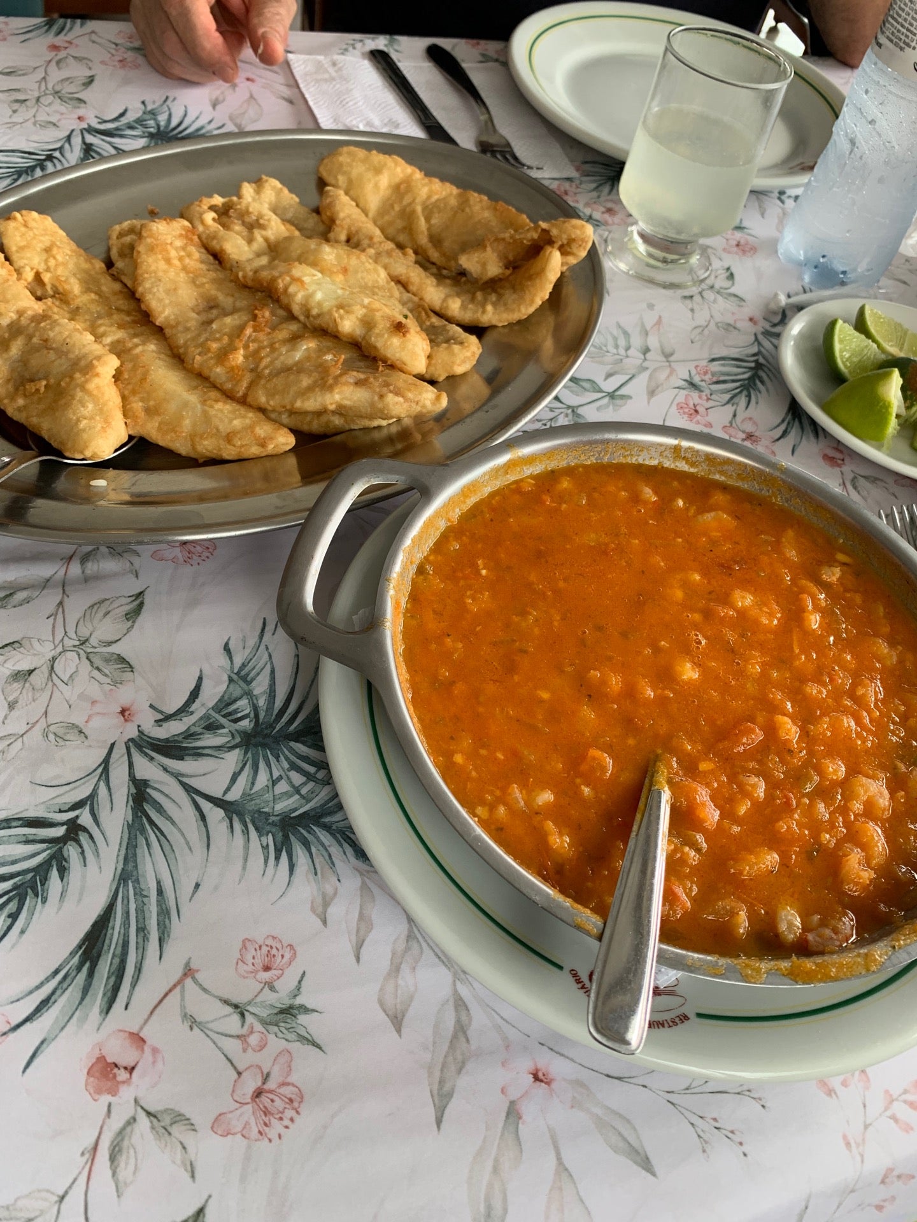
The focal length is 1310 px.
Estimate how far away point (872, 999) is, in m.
0.52
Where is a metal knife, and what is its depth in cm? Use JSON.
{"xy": [411, 97], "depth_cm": 92.8}
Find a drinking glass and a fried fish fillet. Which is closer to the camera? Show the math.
Drinking glass: pixel (696, 151), depth ≈ 78.8 cm
Fried fish fillet: pixel (263, 342), depth ≈ 67.9 cm
Depths: 67.9 < 78.8
Answer: fried fish fillet
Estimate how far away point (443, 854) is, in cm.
53.0
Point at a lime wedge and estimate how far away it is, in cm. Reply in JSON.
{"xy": [868, 405], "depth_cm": 73.0}
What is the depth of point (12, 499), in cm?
60.9
